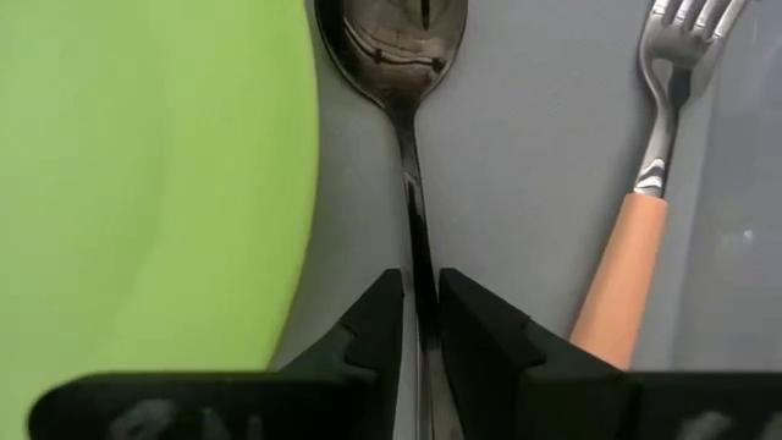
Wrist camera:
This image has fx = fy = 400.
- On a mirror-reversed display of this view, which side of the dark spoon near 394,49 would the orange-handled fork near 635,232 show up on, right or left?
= left
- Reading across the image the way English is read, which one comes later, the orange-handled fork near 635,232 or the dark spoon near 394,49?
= the orange-handled fork
